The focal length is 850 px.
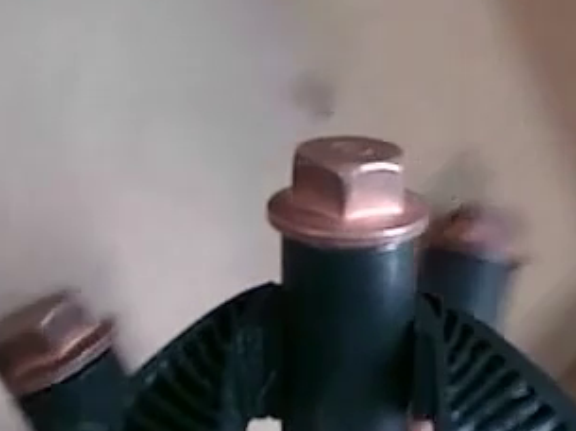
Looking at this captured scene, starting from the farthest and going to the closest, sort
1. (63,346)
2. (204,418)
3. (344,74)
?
(344,74), (63,346), (204,418)

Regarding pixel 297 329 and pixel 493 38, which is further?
pixel 493 38

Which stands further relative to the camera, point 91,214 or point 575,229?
point 575,229

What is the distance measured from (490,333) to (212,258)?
0.245 ft

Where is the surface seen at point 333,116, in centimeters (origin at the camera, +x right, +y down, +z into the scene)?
(1.0, -2.2, 19.0)

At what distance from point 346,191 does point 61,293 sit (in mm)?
70

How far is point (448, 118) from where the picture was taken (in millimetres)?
204

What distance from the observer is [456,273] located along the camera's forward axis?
0.655 feet

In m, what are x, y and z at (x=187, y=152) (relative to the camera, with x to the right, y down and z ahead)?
(-0.020, -0.013, 0.174)

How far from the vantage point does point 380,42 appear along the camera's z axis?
197 millimetres

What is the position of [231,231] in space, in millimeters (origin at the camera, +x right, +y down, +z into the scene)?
(-11, 3, 178)

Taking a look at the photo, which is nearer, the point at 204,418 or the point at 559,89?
the point at 204,418

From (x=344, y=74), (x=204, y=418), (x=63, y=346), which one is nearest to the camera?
(x=204, y=418)

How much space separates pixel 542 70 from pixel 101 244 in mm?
120

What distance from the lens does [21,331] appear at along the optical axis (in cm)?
15.1

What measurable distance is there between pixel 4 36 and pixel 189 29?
0.04 meters

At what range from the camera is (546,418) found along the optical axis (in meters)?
0.10

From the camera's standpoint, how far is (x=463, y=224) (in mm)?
202

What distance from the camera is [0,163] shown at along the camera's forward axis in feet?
0.52

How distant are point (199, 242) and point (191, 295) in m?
0.01

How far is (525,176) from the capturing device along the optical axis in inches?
8.44

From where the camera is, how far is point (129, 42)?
17.0cm

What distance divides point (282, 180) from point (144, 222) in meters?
0.03
